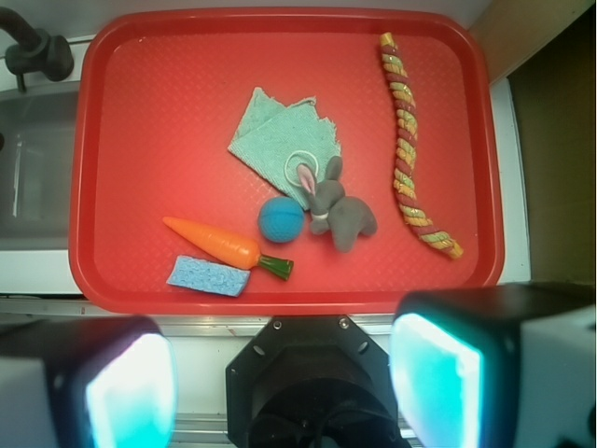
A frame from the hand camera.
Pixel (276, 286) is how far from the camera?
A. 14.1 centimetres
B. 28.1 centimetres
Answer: B.
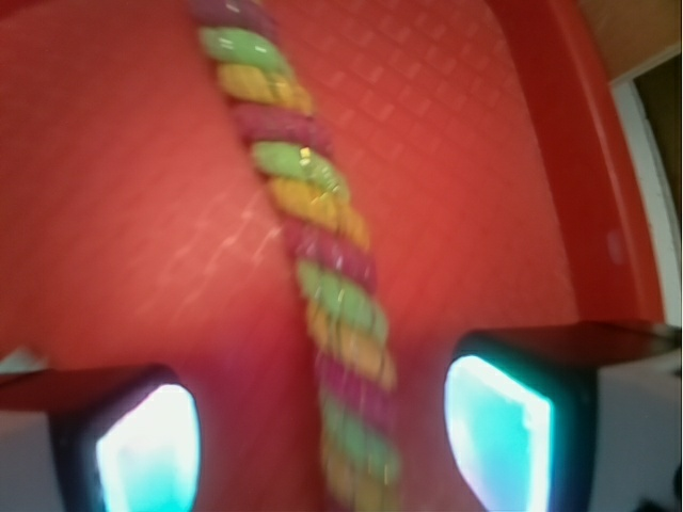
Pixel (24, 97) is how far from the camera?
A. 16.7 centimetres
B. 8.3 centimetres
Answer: B.
